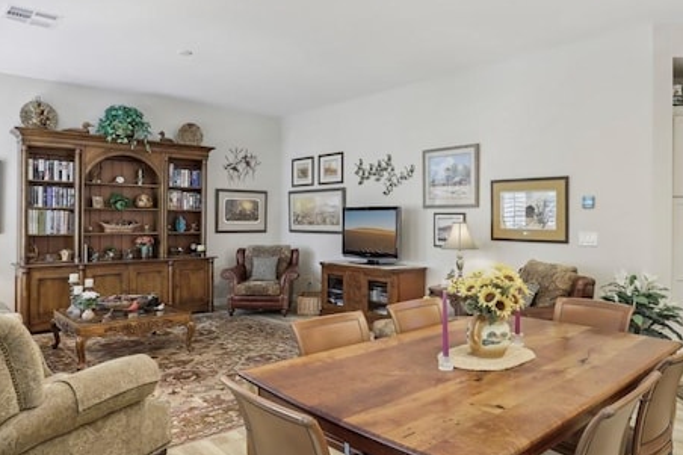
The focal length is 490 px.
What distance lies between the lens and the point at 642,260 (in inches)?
155

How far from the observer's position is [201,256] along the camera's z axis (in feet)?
22.2

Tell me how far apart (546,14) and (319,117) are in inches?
155

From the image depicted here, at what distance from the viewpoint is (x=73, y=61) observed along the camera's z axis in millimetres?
5006

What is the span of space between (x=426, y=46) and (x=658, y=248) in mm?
2659

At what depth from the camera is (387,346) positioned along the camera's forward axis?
213 centimetres

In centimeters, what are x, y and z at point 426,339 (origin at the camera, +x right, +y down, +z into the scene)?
(40, 52, 226)

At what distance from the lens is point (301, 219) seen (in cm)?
746

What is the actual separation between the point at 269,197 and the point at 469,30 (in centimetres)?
444

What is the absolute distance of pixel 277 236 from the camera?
25.8 feet

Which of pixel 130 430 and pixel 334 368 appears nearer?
pixel 334 368

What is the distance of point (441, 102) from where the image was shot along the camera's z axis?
5.48 m

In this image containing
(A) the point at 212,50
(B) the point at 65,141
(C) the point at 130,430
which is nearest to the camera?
(C) the point at 130,430

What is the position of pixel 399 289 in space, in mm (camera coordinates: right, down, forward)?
(650, 679, 5392)

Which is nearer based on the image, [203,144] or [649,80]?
[649,80]

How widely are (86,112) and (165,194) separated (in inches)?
53.1

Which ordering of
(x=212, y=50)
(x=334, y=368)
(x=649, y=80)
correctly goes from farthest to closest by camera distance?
(x=212, y=50)
(x=649, y=80)
(x=334, y=368)

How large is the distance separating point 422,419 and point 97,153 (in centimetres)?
569

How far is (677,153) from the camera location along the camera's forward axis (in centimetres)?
407

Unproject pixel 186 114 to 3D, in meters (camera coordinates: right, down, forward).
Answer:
(-2.18, -1.61, 6.88)

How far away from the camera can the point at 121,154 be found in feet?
20.0

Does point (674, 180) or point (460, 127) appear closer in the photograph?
point (674, 180)

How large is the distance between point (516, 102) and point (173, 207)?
454 cm
